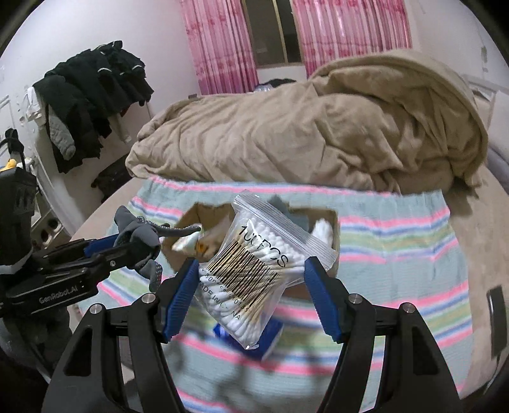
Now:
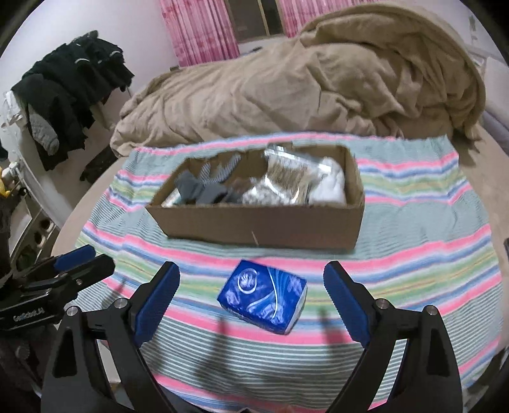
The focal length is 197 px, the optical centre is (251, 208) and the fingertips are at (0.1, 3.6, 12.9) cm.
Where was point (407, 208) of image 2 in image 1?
[388, 265]
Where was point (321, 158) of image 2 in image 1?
[312, 220]
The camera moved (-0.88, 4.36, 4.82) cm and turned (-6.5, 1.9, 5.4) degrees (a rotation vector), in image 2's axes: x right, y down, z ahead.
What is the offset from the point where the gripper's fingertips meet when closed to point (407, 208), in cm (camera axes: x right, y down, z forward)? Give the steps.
Match in image 1: (388, 265)
Lens distortion: too large to triangulate
Depth ≈ 21.2 cm
Right of the camera ≈ 22.0 cm
Down from the camera ≈ 0.0 cm
From the fingertips = (right, down, depth) - fingertips = (22.0, 0.0, 21.2) - (0.1, 3.6, 12.9) = (21.9, -3.6, 8.3) cm
Between the fingers? no
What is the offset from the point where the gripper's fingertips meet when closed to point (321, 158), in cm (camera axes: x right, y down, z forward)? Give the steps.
Match in image 1: (312, 220)
Lens distortion: too large to triangulate
Depth ≈ 24.4 cm
Right of the camera ≈ 9.2 cm
Down from the camera ≈ -6.7 cm
From the fingertips = (right, down, depth) - fingertips = (9.2, -6.7, 24.4) - (0.1, 3.6, 12.9) = (9.1, -10.3, 11.5) cm
Between the fingers? no
